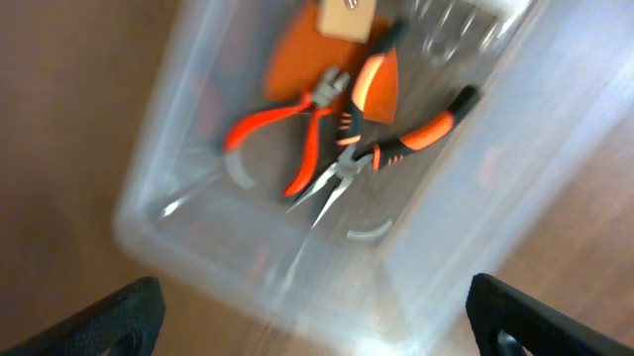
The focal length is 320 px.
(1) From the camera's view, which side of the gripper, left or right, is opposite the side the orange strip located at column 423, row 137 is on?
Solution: Left
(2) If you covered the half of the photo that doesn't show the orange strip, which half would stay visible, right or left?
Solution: Right
